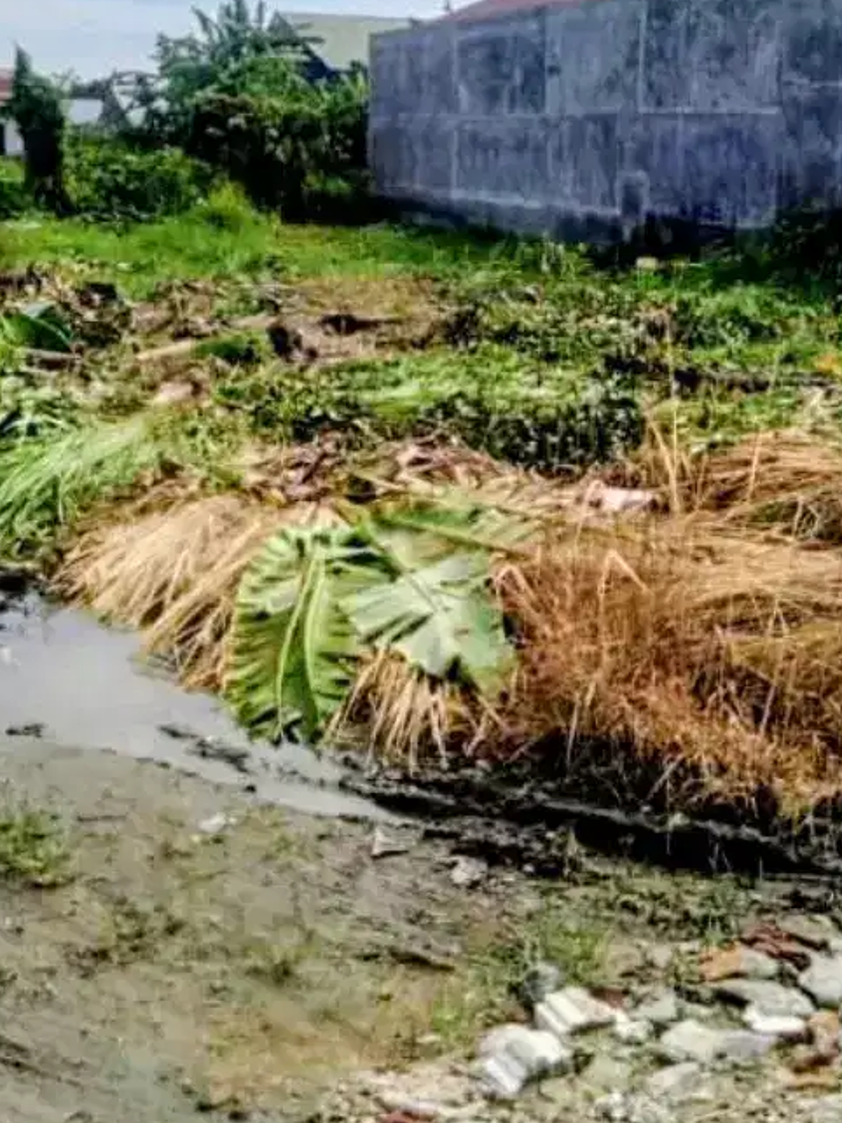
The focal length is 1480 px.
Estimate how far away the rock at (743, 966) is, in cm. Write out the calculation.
Opposite edges: (697, 972), (779, 964)
Real span ≈ 15.1 cm
Span in pixels = √((779 − 697)² + (972 − 964)²) = 82 px
Distance from the camera = focal length × real span / span in pixels = 1480 × 15.1 / 82 = 272.5 cm
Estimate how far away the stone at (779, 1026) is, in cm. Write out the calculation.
Opposite edges: (741, 1016), (807, 1032)
Real span ≈ 11.5 cm
Span in pixels = √((807 − 741)² + (1032 − 1016)²) = 68 px
Distance from the camera = focal length × real span / span in pixels = 1480 × 11.5 / 68 = 250.3 cm
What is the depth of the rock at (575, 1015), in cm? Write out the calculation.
Opposite edges: (535, 1026), (609, 1005)
Real span ≈ 13.2 cm
Span in pixels = √((609 − 535)² + (1026 − 1005)²) = 77 px
Distance from the camera = focal length × real span / span in pixels = 1480 × 13.2 / 77 = 253.7 cm
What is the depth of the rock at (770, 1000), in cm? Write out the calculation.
Opposite edges: (720, 992), (810, 1001)
Real span ≈ 15.9 cm
Span in pixels = √((810 − 720)² + (1001 − 992)²) = 90 px
Distance from the camera = focal length × real span / span in pixels = 1480 × 15.9 / 90 = 261.5 cm
